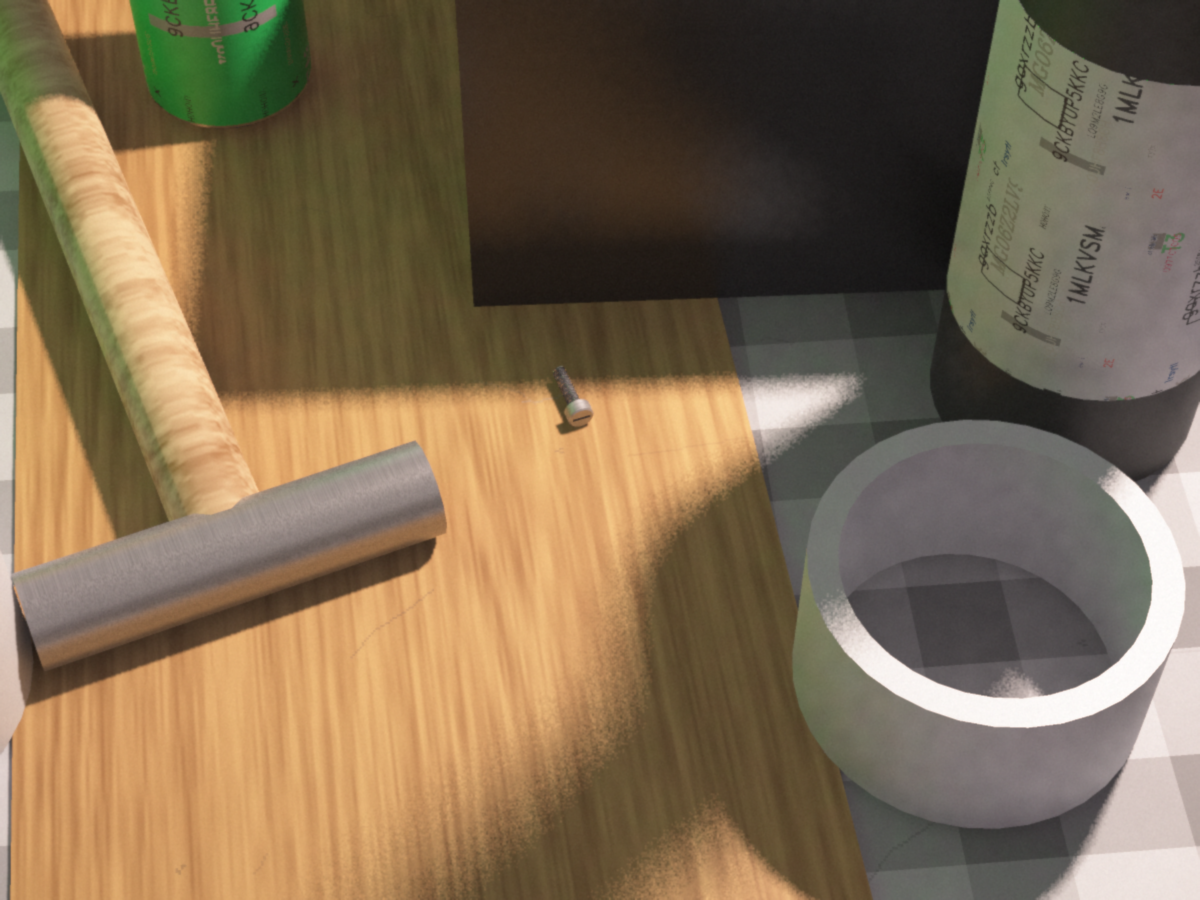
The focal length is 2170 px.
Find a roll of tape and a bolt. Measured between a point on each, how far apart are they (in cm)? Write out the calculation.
Roll of tape: at (1028, 527), depth ~ 57.2 cm
Bolt: at (576, 405), depth ~ 61.0 cm
Difference in the image plane ~ 12.4 cm
Depth difference = 61.0 - 57.2 = 3.8 cm
Distance = sqrt(difference in the image plane**2 + depth difference**2) = sqrt(12.4**2 + 3.8**2) = 13.0 cm
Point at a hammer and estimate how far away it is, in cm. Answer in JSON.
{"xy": [172, 408], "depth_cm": 58.6}
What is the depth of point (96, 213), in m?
0.631
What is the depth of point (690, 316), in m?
0.642
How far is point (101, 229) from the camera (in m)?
0.627
